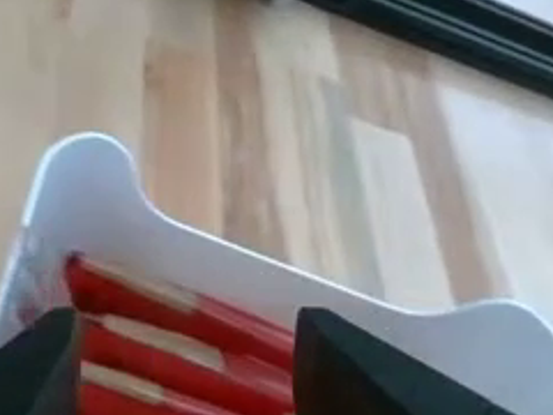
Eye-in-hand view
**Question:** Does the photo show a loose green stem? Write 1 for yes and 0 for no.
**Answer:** 0

